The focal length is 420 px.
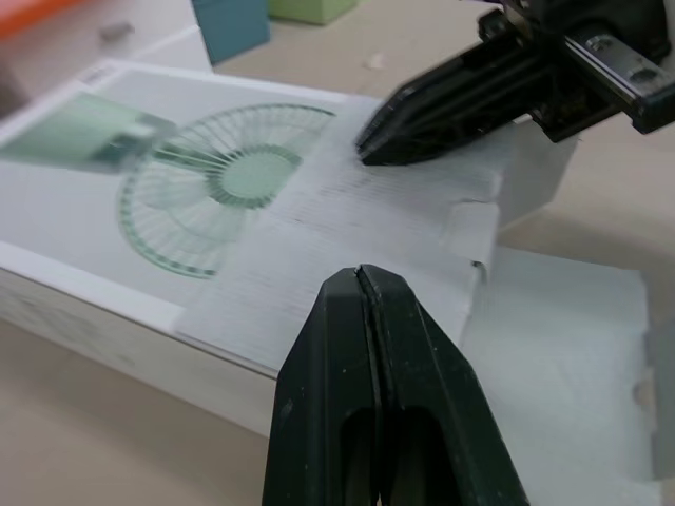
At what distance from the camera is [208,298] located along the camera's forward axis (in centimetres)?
13.2

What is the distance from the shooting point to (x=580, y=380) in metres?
0.186

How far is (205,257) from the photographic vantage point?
14.3 cm

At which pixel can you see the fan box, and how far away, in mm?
(212,179), 170 mm

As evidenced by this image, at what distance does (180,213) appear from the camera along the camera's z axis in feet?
0.522

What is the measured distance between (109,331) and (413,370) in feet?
0.446

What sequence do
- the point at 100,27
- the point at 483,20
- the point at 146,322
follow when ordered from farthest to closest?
1. the point at 100,27
2. the point at 483,20
3. the point at 146,322

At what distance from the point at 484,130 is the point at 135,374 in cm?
19.1

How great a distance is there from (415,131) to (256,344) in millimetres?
95

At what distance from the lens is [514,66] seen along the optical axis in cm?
14.0

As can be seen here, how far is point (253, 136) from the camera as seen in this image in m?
0.187

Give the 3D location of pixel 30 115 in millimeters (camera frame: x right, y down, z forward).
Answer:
(-166, -76, 220)

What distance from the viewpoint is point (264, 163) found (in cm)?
17.3

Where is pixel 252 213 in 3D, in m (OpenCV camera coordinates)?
(-0.032, -0.016, 0.155)

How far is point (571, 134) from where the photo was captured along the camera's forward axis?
154 millimetres

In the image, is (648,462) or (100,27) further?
(100,27)

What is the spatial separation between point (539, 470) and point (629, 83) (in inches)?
5.65

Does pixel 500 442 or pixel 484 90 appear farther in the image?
pixel 484 90
